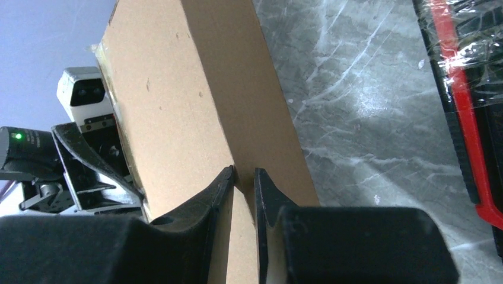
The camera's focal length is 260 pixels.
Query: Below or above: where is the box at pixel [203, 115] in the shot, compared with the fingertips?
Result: above
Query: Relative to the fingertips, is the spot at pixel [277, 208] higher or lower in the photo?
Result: lower
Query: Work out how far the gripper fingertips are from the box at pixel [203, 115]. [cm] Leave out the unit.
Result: 4.8
